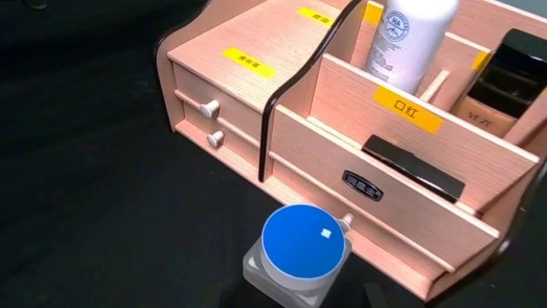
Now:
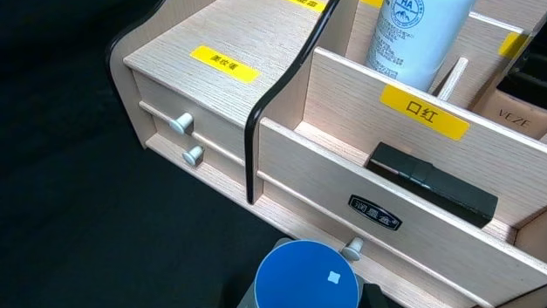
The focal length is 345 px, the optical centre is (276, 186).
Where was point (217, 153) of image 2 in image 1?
[237, 136]
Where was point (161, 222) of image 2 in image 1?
[185, 191]
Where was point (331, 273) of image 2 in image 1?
[324, 230]
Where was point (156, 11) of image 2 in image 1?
[196, 17]
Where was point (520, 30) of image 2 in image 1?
[488, 50]
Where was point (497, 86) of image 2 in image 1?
[468, 93]
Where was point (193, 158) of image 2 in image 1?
[215, 140]
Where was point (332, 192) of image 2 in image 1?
[330, 169]
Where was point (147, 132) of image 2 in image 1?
[177, 117]
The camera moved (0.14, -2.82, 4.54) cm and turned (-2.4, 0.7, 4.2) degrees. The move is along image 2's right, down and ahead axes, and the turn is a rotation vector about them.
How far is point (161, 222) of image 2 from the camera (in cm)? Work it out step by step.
Same point in image 1: (185, 191)
Lens distortion: small
Corrected for the turn = (185, 191) rotated by (2.4, -0.7, -4.2) degrees = (181, 183)
Disparity in y = 183 - 222 = -39 px
Pixels from centre = 183 - 186 = -3 px
Depth = (focal length * move down - pixels from centre * move ahead) / disparity = (345 * (-2.82) - (-3) * 4.54) / (-39) = (-972.9 - (-13.62)) / (-39) = -959.28 / (-39) = 24.6 cm
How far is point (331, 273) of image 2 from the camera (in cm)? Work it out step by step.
Same point in image 1: (324, 230)
Lens distortion: small
Corrected for the turn = (324, 230) rotated by (2.4, -0.7, -4.2) degrees = (322, 212)
Disparity in y = 212 - 273 = -61 px
Pixels from centre = 212 - 186 = 26 px
Depth = (focal length * move down - pixels from centre * move ahead) / disparity = (345 * (-2.82) - 26 * 4.54) / (-61) = (-972.9 - 118.04) / (-61) = -1090.94 / (-61) = 17.9 cm
